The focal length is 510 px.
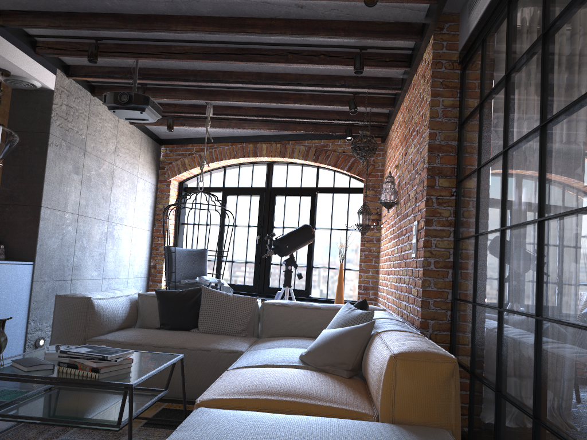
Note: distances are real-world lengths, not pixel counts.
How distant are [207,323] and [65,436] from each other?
143 cm

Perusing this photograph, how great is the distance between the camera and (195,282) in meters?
5.44

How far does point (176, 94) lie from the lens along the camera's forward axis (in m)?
5.28

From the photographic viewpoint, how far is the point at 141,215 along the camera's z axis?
6.96 meters

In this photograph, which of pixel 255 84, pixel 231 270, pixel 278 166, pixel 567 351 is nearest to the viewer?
pixel 567 351

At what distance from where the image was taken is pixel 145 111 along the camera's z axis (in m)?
4.32

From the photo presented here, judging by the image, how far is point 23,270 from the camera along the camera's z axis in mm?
4364

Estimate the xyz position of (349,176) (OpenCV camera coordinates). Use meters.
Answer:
(0.74, -0.62, 6.71)

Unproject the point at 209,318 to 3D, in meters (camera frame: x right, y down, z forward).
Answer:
(-0.65, 0.73, 3.91)

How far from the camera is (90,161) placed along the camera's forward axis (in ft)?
17.7

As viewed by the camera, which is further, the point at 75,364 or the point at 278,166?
the point at 278,166

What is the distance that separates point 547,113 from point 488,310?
3.39 feet

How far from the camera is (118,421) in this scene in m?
2.17

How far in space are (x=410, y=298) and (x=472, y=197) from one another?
102cm

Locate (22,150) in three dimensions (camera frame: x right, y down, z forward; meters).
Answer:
(-2.46, -0.66, 4.61)

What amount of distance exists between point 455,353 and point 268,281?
4.11 meters

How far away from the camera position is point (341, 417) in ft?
6.83

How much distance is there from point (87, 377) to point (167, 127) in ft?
14.8

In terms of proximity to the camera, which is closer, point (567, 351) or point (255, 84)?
point (567, 351)

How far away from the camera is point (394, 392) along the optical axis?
6.73ft

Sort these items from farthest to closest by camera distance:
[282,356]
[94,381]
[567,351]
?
[282,356], [94,381], [567,351]

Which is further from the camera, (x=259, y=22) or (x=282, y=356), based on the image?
(x=259, y=22)

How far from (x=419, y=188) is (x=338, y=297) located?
3046 millimetres
